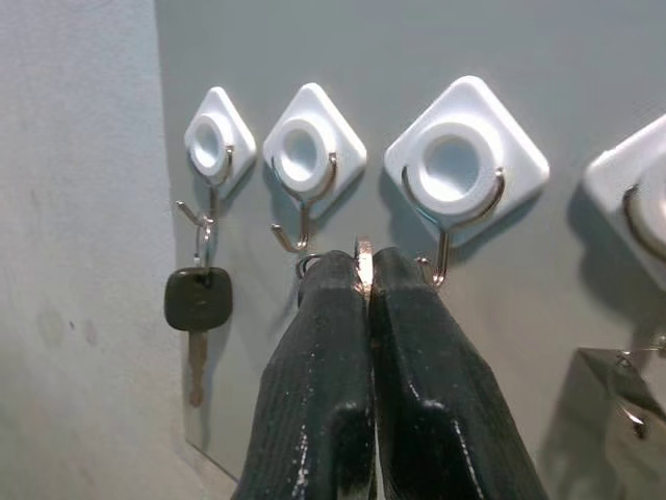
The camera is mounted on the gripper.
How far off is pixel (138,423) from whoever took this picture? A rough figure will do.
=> Approx. 33 centimetres
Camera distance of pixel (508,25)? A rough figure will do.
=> Approx. 11 centimetres
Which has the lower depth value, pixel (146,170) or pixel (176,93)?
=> Pixel (176,93)
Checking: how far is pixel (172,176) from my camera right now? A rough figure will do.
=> Approx. 23 centimetres
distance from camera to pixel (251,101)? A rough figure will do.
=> Approx. 18 centimetres
